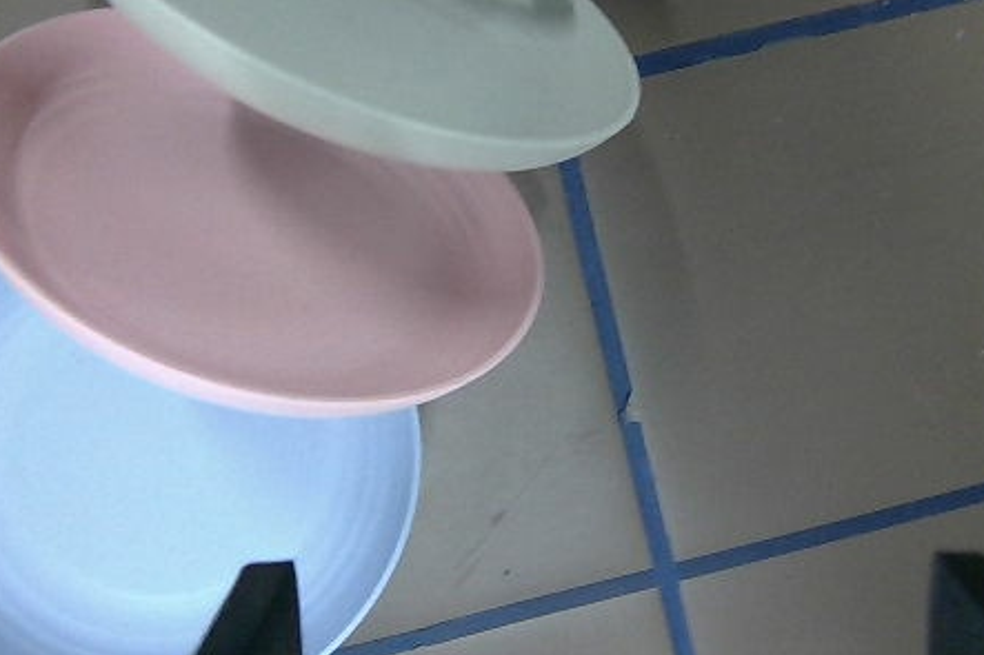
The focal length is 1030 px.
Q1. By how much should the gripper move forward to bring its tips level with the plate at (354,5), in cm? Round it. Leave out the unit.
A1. 22

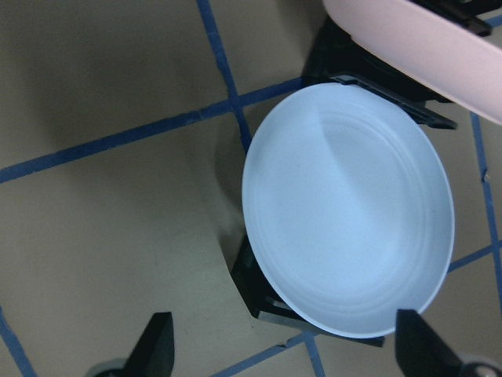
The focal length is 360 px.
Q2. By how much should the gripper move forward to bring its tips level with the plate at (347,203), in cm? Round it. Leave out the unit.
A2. 17

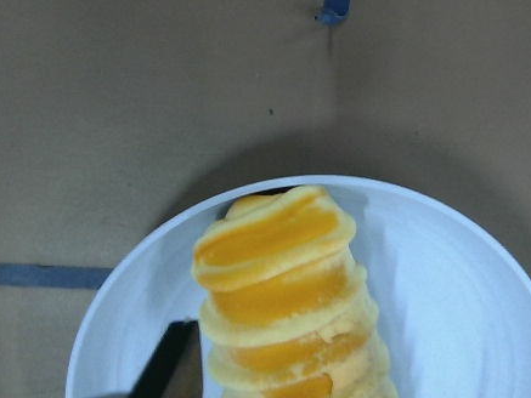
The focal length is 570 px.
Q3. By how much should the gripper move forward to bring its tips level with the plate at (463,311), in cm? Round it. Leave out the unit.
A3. 8

